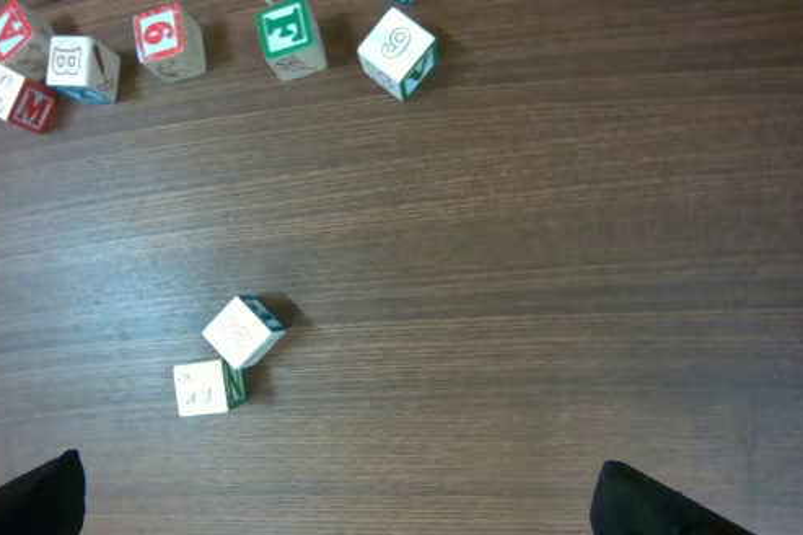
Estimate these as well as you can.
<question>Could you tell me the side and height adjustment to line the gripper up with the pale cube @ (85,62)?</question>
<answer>Shift 15.4 cm to the left and 6.6 cm up.</answer>
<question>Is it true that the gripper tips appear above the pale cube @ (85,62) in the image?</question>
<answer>No.</answer>
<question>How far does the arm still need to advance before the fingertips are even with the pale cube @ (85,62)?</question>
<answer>About 27.1 cm along the axis.</answer>
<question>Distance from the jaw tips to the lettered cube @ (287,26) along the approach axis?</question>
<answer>I'd say 25.3 cm.</answer>
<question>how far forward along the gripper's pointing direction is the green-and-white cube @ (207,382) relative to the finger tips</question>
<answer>17.7 cm ahead.</answer>
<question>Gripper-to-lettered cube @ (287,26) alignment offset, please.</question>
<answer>Just 3.0 cm to the left and 8.4 cm up.</answer>
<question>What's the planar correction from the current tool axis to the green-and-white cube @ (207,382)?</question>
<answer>The sideways and vertical offset from the gripper's axis to the green-and-white cube @ (207,382) is 7.5 cm to the left and 9.8 cm down.</answer>
